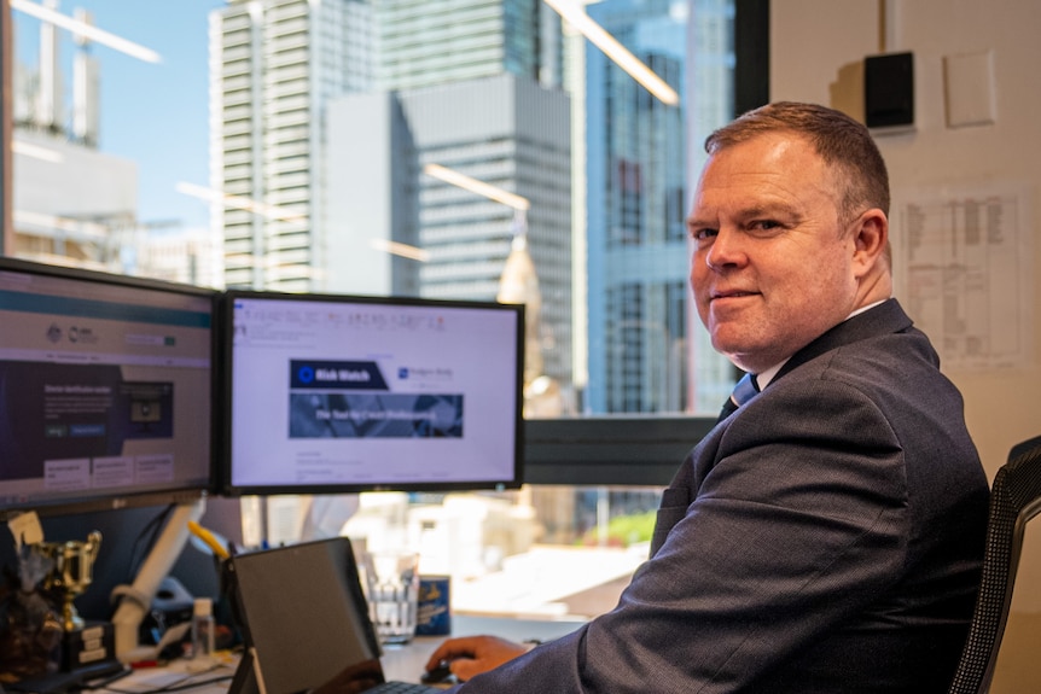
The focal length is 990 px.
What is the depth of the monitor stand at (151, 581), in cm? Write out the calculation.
Edge pixels: (177, 504), (119, 661)
Physical span ≈ 29.4 cm
Apparent span = √((177 − 119)² + (661 − 504)²) = 167 px
Distance = focal length × physical span ÷ apparent span = 990 × 29.4 ÷ 167 = 174.3 cm
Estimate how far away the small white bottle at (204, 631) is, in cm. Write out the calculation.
Edge pixels: (203, 597), (203, 658)
Physical span ≈ 10.2 cm
Apparent span = 658 − 597 = 61 px
Distance = focal length × physical span ÷ apparent span = 990 × 10.2 ÷ 61 = 165.5 cm
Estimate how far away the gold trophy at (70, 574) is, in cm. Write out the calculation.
Edge pixels: (70, 540), (70, 630)
Physical span ≈ 14.1 cm
Apparent span = 630 − 540 = 90 px
Distance = focal length × physical span ÷ apparent span = 990 × 14.1 ÷ 90 = 155.1 cm
